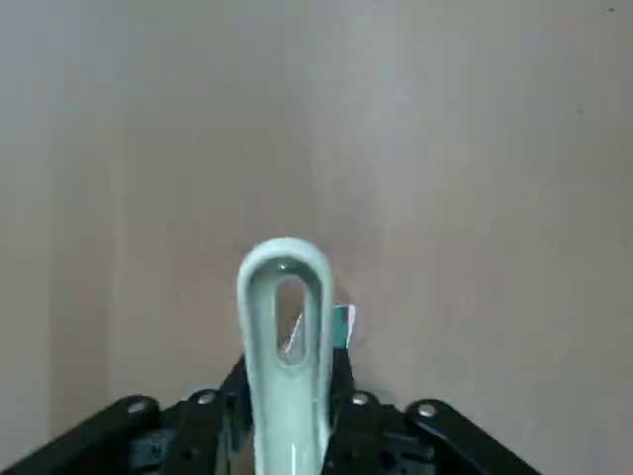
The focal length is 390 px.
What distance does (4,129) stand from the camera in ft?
0.722

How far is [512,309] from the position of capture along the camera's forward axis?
0.209 m

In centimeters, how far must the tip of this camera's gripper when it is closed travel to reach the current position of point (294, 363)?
1.3

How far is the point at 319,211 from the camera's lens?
0.700 ft

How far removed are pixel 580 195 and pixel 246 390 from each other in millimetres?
200

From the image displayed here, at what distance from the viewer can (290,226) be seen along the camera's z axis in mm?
214

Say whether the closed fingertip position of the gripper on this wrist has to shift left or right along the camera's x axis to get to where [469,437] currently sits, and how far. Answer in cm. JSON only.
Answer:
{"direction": "right", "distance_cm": 4.4}

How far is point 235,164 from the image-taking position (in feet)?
0.706

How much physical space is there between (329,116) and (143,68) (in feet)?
0.360

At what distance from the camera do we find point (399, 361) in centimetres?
21.2

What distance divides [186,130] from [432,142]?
0.138 m

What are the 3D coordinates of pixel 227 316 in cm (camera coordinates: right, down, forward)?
(-5.1, 4.1, 21.6)

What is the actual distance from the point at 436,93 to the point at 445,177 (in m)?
0.047

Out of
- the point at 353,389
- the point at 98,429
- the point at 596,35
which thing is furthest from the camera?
the point at 596,35

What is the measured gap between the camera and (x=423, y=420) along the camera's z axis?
0.098 meters

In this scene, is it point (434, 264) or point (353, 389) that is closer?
point (353, 389)

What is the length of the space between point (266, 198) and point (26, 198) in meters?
0.140

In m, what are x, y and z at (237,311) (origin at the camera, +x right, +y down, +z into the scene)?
(-0.045, 0.038, 0.215)

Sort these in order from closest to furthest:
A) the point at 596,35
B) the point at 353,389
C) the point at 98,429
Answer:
the point at 98,429 < the point at 353,389 < the point at 596,35

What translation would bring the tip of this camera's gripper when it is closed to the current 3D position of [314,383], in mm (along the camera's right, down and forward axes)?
(6, 8, 4)

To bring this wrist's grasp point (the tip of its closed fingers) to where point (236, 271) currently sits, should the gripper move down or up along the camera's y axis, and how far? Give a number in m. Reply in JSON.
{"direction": "up", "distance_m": 0.035}

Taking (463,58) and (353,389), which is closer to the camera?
(353,389)

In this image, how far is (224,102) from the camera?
215 millimetres

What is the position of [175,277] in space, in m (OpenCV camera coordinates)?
(-0.081, 0.020, 0.217)

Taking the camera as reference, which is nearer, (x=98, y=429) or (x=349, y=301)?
(x=98, y=429)

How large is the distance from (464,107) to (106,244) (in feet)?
0.707

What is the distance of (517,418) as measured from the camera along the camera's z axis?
0.209 m
